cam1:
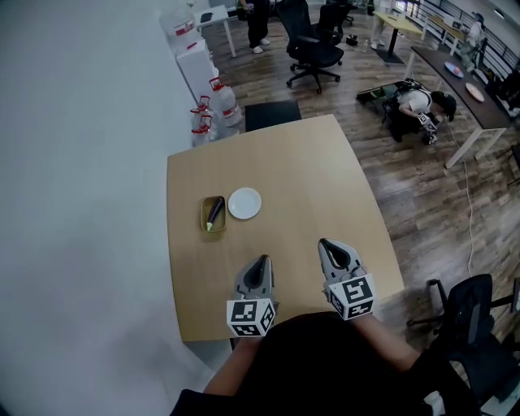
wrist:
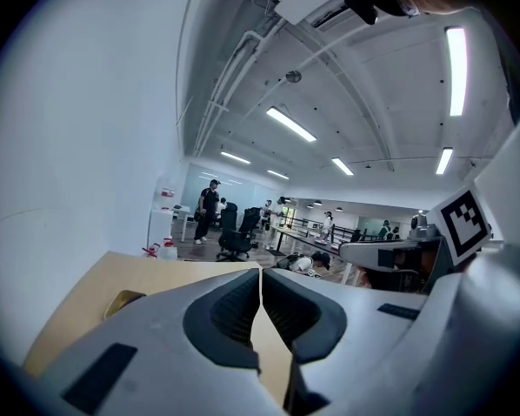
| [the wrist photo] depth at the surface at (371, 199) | 3.73 meters |
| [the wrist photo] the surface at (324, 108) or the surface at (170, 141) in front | the surface at (170, 141) |
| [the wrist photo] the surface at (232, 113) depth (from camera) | 3.20 meters |
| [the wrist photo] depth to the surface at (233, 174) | 5.10 meters |
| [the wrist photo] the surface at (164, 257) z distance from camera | 1.30 meters |
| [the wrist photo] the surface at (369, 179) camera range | 3.83 meters |
